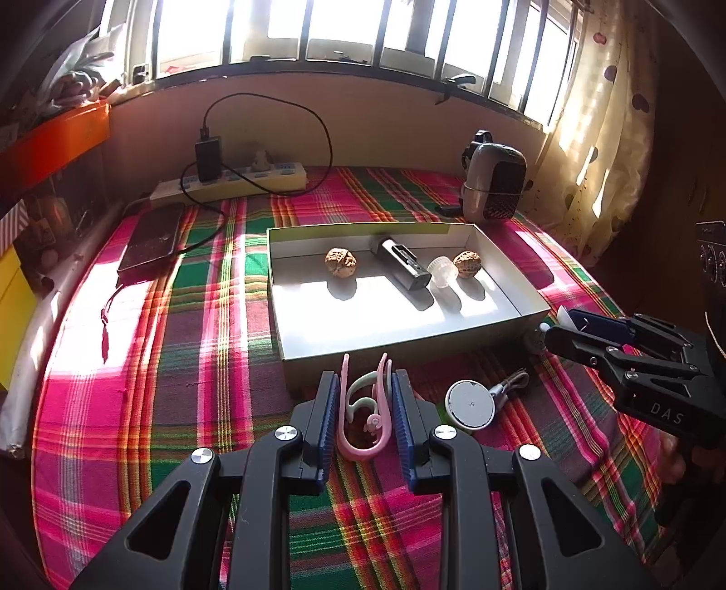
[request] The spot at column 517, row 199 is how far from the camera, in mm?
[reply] About 387 mm
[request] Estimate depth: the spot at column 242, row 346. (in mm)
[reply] About 197 mm
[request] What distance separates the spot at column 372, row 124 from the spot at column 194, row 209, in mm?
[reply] About 369 mm
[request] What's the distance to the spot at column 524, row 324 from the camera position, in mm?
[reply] About 223 mm
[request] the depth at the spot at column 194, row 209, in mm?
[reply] About 339 mm
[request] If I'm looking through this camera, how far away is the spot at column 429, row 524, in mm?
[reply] About 126 mm
